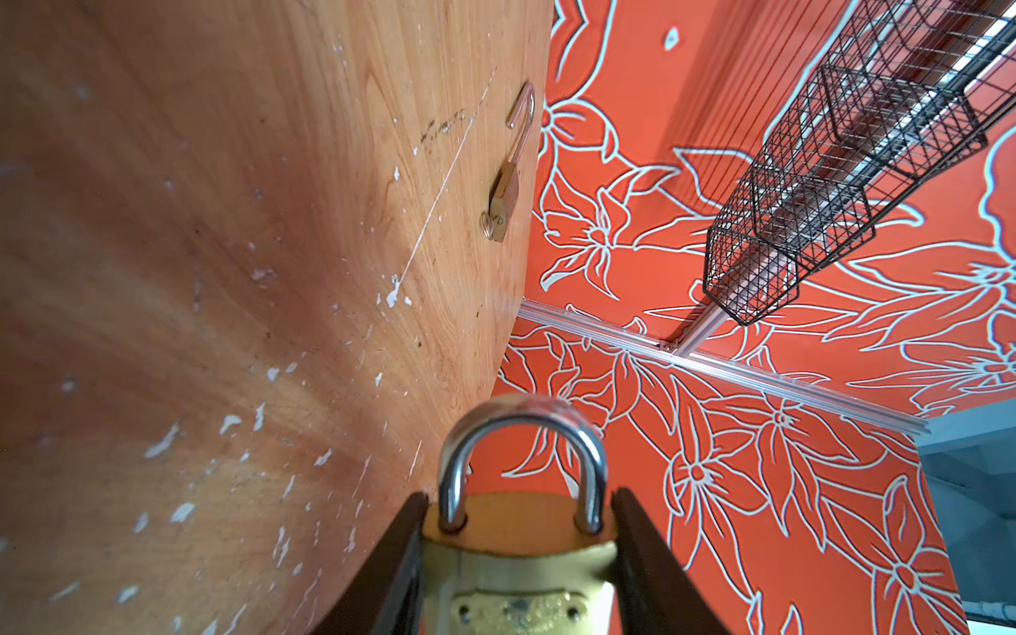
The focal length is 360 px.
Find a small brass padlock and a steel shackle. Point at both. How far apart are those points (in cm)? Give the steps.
Small brass padlock: pixel (495, 219), depth: about 32.8 cm
Steel shackle: pixel (506, 411), depth: about 7.7 cm
Difference across the image: about 9.7 cm
Depth difference = 32.8 - 7.7 = 25.1 cm
Straight-line distance = sqrt(difference across the image^2 + depth difference^2) = sqrt(9.7^2 + 25.1^2) = 26.9 cm
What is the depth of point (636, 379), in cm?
83.6
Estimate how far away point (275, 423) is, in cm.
12.3
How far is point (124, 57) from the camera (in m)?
0.062
